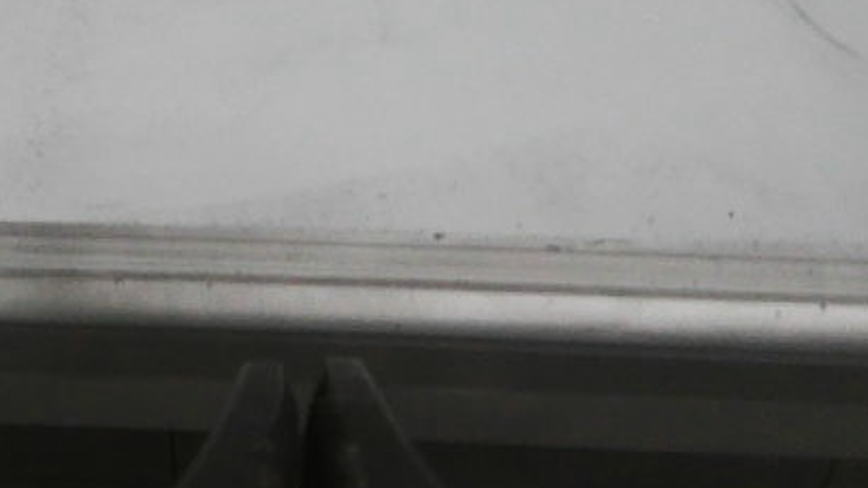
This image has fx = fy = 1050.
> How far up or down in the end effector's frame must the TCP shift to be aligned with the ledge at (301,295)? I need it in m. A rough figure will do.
0.03 m down.
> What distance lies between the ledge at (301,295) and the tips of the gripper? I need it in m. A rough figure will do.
0.09 m.
